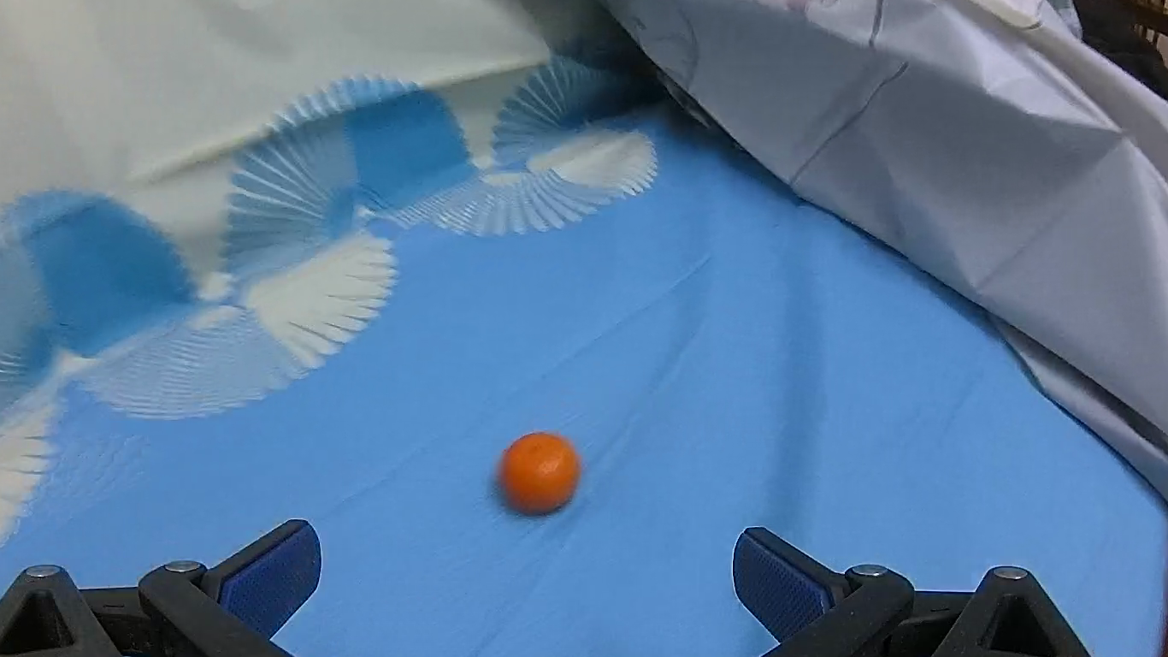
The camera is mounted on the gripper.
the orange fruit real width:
4 centimeters
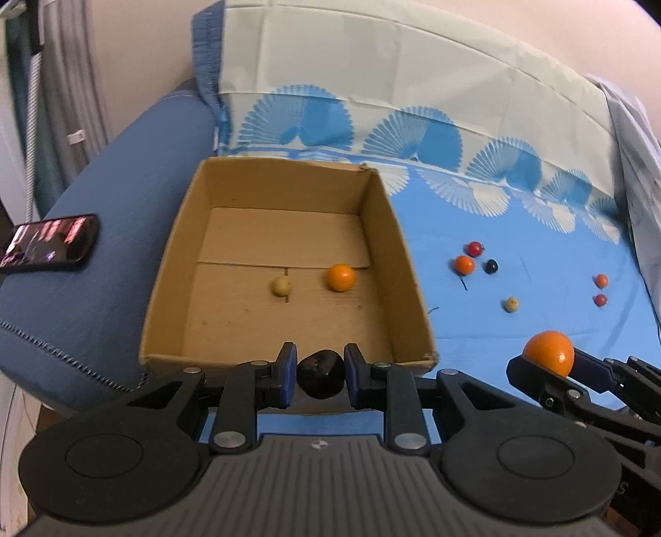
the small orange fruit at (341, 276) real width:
4 centimeters
